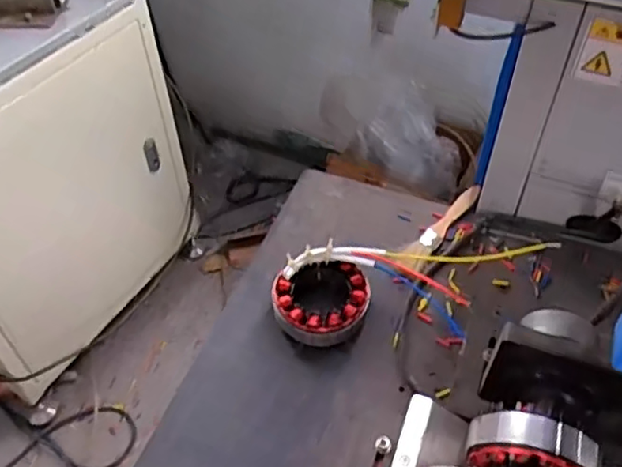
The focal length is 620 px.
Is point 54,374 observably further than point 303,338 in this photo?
Yes

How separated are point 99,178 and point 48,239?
0.487 feet

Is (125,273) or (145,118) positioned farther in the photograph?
(125,273)

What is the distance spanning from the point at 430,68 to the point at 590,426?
3.303 feet

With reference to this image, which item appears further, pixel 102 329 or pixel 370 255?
pixel 102 329

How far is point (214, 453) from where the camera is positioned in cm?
51.3

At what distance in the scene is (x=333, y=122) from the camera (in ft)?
4.714

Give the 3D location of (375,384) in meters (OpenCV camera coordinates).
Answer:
(0.056, 0.132, 0.550)

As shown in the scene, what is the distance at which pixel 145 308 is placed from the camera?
4.959 feet

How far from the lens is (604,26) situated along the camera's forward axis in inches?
18.84

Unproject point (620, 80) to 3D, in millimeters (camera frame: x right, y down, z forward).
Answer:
(257, -127, 503)

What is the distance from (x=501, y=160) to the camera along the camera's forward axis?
2.014ft

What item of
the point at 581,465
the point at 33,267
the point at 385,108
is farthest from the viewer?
the point at 385,108

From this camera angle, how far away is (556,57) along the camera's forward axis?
0.514 m

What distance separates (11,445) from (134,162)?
653mm

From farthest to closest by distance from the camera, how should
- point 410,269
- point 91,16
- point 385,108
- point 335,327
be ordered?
point 385,108, point 91,16, point 410,269, point 335,327

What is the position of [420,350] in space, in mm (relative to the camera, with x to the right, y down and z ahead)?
(101, 107, 574)

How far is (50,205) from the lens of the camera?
1.172 metres

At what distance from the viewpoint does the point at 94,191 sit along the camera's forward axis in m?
1.243

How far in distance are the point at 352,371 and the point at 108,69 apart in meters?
0.804

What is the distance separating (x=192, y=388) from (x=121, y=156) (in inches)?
32.03

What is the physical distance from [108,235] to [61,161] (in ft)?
0.723

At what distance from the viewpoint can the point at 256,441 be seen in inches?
20.50
